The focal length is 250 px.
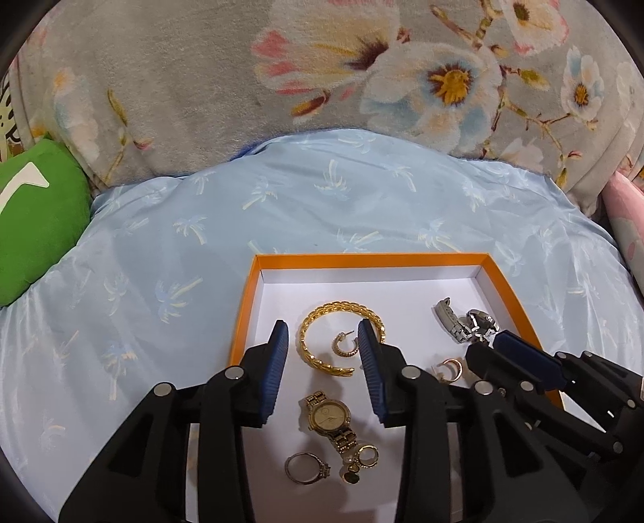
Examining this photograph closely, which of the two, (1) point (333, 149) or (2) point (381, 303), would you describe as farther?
(1) point (333, 149)

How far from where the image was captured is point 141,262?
0.659 ft

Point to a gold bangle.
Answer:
(342, 344)

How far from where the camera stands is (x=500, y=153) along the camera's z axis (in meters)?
0.324

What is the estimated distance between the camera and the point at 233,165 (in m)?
0.310

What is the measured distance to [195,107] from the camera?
0.255 metres

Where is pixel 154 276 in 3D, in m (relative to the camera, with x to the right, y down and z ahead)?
(-0.156, 0.014, 0.192)

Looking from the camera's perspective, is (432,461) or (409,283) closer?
(432,461)

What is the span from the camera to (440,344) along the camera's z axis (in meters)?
0.160

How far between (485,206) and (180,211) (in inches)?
14.64

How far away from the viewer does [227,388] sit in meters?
0.068

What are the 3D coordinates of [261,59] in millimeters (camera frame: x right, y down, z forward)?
(-74, -244, 219)

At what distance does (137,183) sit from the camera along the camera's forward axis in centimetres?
30.6

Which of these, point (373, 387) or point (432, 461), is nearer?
point (432, 461)

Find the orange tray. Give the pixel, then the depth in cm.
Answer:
[240, 330], 14.1 cm

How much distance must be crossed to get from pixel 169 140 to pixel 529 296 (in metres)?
0.495

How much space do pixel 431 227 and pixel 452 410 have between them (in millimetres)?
211

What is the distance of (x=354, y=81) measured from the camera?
252mm

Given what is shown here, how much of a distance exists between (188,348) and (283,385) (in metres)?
0.076
